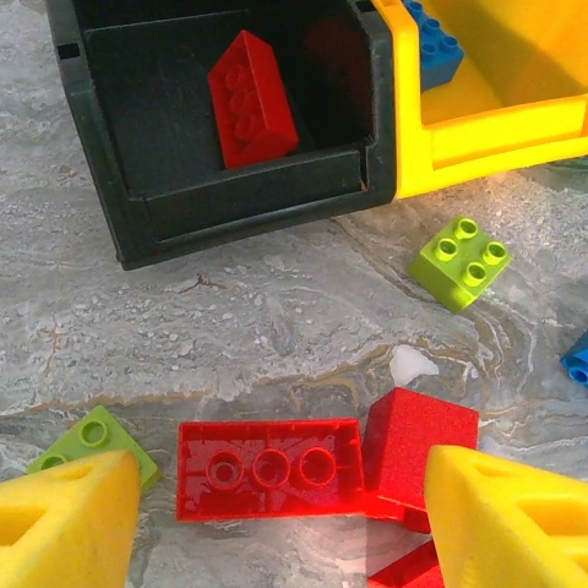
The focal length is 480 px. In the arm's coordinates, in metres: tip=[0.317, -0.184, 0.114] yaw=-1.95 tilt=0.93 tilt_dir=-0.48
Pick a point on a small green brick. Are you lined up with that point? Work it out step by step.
Small green brick: at (461, 261)
Going straight down, the gripper lands at: (251, 505)
Gap right in the image ≈ 0.091 m
Gap up in the image ≈ 0.100 m
Image right, in the arm's axes = (cos(yaw), sin(yaw)) = (cos(-1.95), sin(-1.95)) = (-0.370, -0.929)
Image up, in the arm's axes = (-sin(yaw), cos(yaw)) = (0.929, -0.370)
Move = gap right · image right + gap up · image up = 0.091 · (-0.370, -0.929) + 0.100 · (0.929, -0.370) = (0.059, -0.122) m
Goal = tip + move = (0.317, -0.184) + (0.059, -0.122) = (0.376, -0.306) m
Distance to move = √(0.059² + (-0.122)²) = 0.136 m
Lined up (within 0.02 m)? 0.136 ≥ 0.02, so no
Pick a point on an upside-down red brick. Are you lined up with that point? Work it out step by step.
Upside-down red brick: at (267, 468)
Going straight down, the gripper lands at: (251, 505)
Gap right in the image ≈ 0.005 m
Gap up in the image ≈ 0.012 m
Image right, in the arm's axes = (cos(yaw), sin(yaw)) = (cos(-1.95), sin(-1.95)) = (-0.370, -0.929)
Image up, in the arm's axes = (-sin(yaw), cos(yaw)) = (0.929, -0.370)
Move = gap right · image right + gap up · image up = 0.005 · (-0.370, -0.929) + 0.012 · (0.929, -0.370) = (0.009, -0.009) m
Goal = tip + move = (0.317, -0.184) + (0.009, -0.009) = (0.326, -0.193) m
Distance to move = √(0.009² + (-0.009)²) = 0.013 m
Lined up (within 0.02 m)? 0.013 < 0.02, so yes
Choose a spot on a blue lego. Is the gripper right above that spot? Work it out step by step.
Blue lego: at (433, 43)
Going straight down, the gripper lands at: (251, 505)
Gap right in the image ≈ 0.096 m
Gap up in the image ≈ 0.237 m
Image right, in the arm's axes = (cos(yaw), sin(yaw)) = (cos(-1.95), sin(-1.95)) = (-0.370, -0.929)
Image up, in the arm's axes = (-sin(yaw), cos(yaw)) = (0.929, -0.370)
Move = gap right · image right + gap up · image up = 0.096 · (-0.370, -0.929) + 0.237 · (0.929, -0.370) = (0.185, -0.177) m
Goal = tip + move = (0.317, -0.184) + (0.185, -0.177) = (0.502, -0.361) m
Distance to move = √(0.185² + (-0.177)²) = 0.256 m
Lined up (within 0.02 m)? 0.256 ≥ 0.02, so no
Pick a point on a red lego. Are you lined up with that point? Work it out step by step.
Red lego: at (251, 98)
Going straight down, the gripper lands at: (251, 505)
Gap right in the image ≈ -0.005 m
Gap up in the image ≈ 0.172 m
Image right, in the arm's axes = (cos(yaw), sin(yaw)) = (cos(-1.95), sin(-1.95)) = (-0.370, -0.929)
Image up, in the arm's axes = (-sin(yaw), cos(yaw)) = (0.929, -0.370)
Move = gap right · image right + gap up · image up = -0.005 · (-0.370, -0.929) + 0.172 · (0.929, -0.370) = (0.162, -0.059) m
Goal = tip + move = (0.317, -0.184) + (0.162, -0.059) = (0.479, -0.243) m
Distance to move = √(0.162² + (-0.059)²) = 0.172 m
Lined up (within 0.02 m)? 0.172 ≥ 0.02, so no
